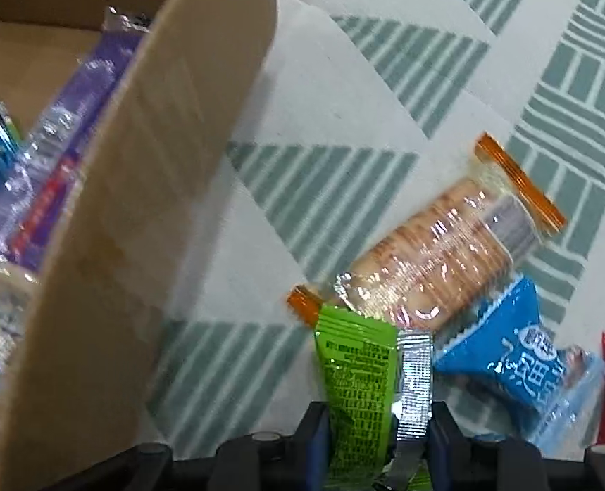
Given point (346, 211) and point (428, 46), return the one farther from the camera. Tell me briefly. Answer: Point (428, 46) is the farther one.
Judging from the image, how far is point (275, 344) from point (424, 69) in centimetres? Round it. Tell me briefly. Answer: About 14 cm apart.
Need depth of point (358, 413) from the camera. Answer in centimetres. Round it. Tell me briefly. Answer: I'd say 13 cm.
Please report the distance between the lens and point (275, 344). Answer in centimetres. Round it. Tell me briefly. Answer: About 18 cm from the camera.
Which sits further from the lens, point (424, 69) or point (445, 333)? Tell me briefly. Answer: Point (424, 69) is further.
